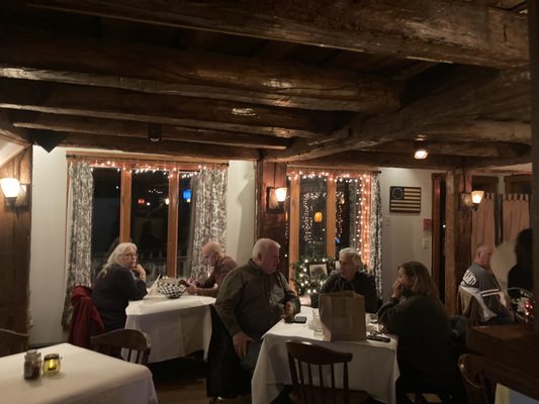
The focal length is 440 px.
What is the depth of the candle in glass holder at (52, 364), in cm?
245.3
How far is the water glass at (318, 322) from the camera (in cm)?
327.2
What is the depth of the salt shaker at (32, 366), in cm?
238.5
